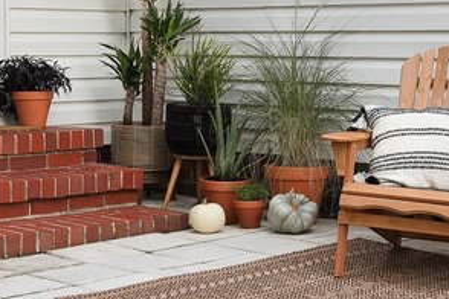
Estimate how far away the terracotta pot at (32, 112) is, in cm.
664.1
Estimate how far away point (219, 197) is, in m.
6.180
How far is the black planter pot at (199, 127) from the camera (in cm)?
632.4
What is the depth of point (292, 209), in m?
5.789
